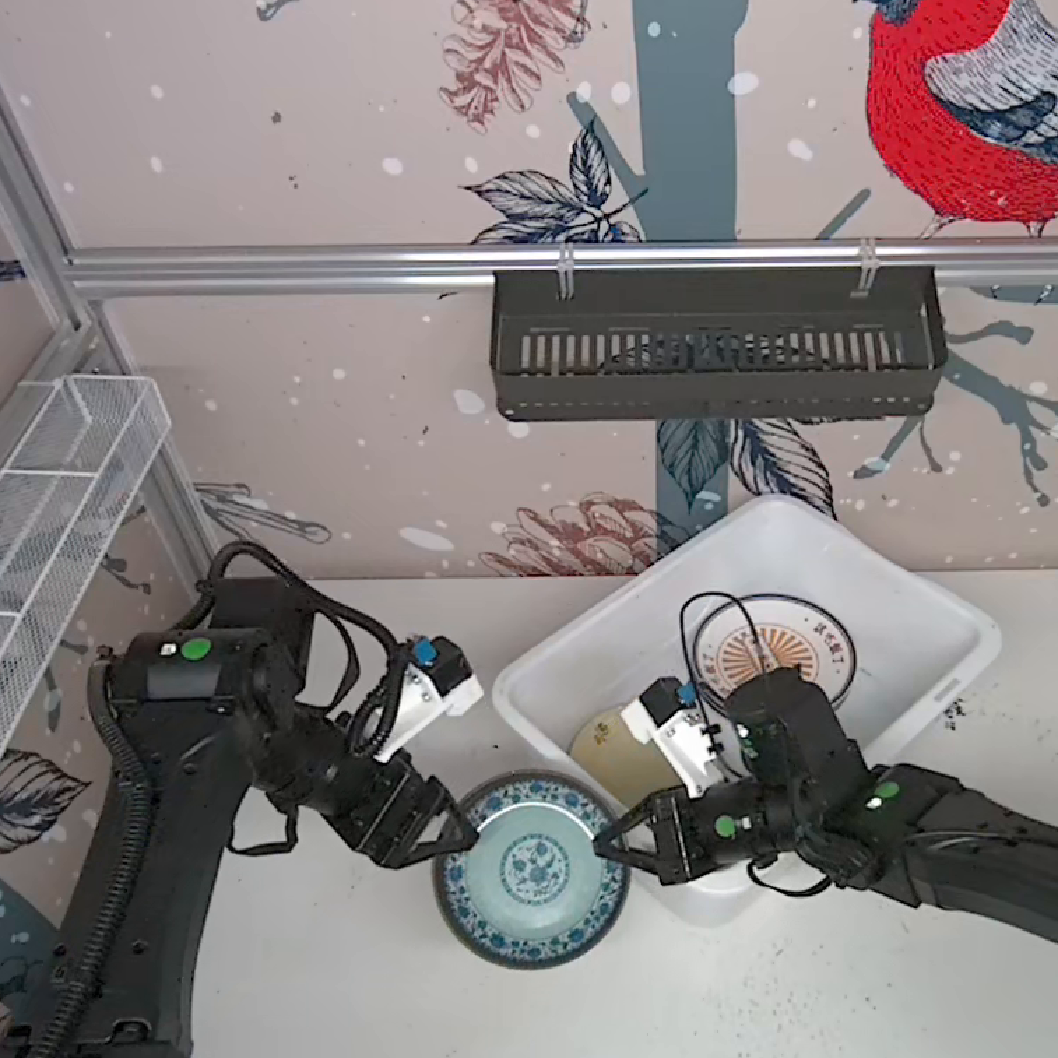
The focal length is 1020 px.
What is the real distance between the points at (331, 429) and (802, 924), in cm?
71.7
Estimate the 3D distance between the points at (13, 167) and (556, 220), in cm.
45.9
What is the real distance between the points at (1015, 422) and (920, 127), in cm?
34.7
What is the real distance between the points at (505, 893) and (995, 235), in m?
0.745
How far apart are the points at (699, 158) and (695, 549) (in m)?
0.368
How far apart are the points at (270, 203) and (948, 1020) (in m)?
0.946
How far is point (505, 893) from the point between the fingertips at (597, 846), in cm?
8.0
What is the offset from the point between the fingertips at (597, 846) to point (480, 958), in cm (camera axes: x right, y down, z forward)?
-8.6, 7.8, -3.6
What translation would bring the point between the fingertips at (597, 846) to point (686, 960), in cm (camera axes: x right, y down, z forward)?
7.6, 13.2, 14.7
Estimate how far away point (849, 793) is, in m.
0.679
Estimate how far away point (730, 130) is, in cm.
89.0
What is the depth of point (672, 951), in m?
0.937
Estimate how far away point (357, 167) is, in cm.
90.5
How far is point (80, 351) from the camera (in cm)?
95.8
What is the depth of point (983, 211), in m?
0.946
